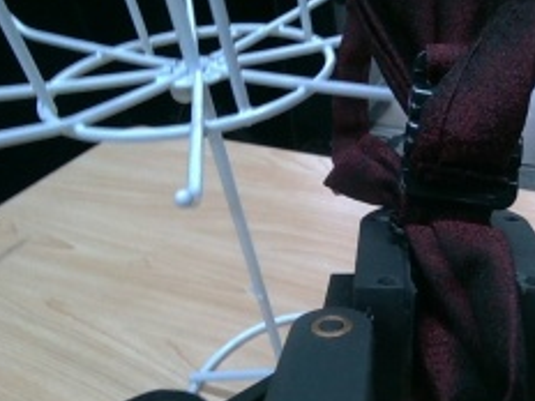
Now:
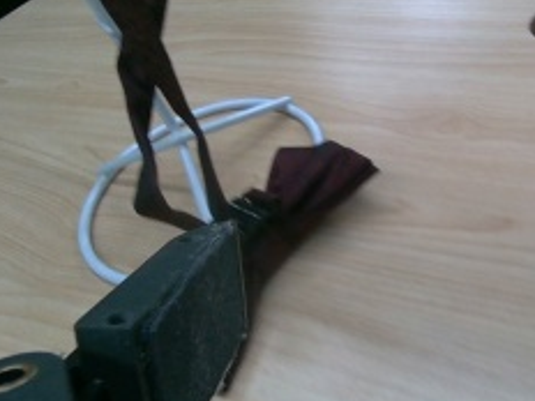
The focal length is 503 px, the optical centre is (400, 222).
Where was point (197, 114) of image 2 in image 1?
[278, 321]
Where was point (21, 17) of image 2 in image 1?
[79, 170]
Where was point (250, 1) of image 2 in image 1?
[310, 194]
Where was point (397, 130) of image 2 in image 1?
hidden
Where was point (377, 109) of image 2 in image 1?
hidden
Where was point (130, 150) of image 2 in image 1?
[216, 355]
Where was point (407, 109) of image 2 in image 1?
hidden
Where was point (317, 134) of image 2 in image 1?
hidden
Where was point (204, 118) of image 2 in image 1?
[283, 326]
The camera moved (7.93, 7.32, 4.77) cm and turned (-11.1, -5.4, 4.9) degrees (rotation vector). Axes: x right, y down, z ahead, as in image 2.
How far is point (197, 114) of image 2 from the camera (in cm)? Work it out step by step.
In image 1: (278, 321)
Lens distortion: small
With the camera's turn undone = (278, 321) rotated by (11.1, 5.4, -4.9) degrees = (334, 229)
Shift in x = 334 − 197 = 137 px
Pixels from centre = 334 − 400 = -66 px
Depth = (focal length × move right − pixels from centre × move ahead) / shift = (503 × 7.93 − (-66) × 4.77) / 137 = (3988.79 − (-314.82)) / 137 = 4303.61 / 137 = 31.4 cm
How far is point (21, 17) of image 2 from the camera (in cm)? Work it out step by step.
In image 1: (79, 170)
Lens distortion: small
With the camera's turn undone = (79, 170) rotated by (11.1, 5.4, -4.9) degrees = (126, 100)
Shift in x = 126 − 21 = 105 px
Pixels from centre = 126 − 400 = -274 px
Depth = (focal length × move right − pixels from centre × move ahead) / shift = (503 × 7.93 − (-274) × 4.77) / 105 = (3988.79 − (-1306.98)) / 105 = 5295.77 / 105 = 50.4 cm
